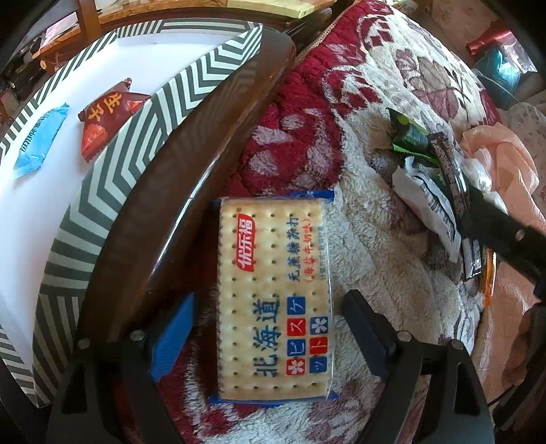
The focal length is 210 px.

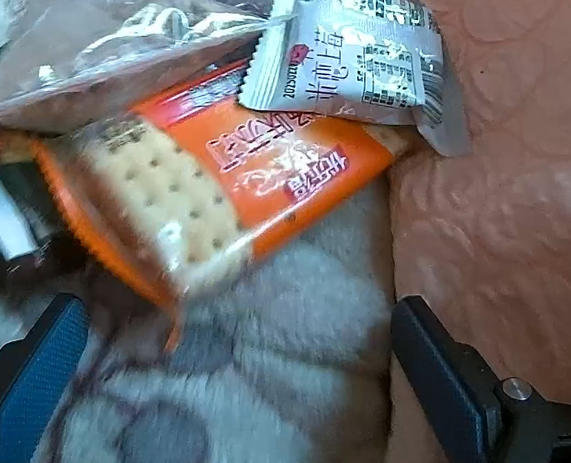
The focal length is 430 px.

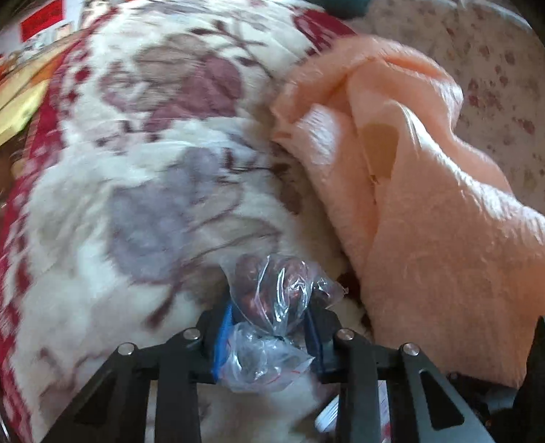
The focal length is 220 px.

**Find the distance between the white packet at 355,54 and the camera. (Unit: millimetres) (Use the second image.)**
123

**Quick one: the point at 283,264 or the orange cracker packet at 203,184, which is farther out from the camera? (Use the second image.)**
point at 283,264

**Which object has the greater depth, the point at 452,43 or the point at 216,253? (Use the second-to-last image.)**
point at 452,43

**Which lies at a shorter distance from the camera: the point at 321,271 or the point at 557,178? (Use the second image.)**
point at 557,178

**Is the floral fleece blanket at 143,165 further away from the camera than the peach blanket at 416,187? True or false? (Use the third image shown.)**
true

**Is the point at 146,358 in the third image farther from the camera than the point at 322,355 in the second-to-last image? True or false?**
false

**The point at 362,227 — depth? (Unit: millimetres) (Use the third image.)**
144

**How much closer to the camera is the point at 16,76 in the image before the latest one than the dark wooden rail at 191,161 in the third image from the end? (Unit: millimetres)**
22

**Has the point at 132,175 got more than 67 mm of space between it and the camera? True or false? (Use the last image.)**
true

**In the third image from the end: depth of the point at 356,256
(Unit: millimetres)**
124

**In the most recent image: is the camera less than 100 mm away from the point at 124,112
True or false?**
false

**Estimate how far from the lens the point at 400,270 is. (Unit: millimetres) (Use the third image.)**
124

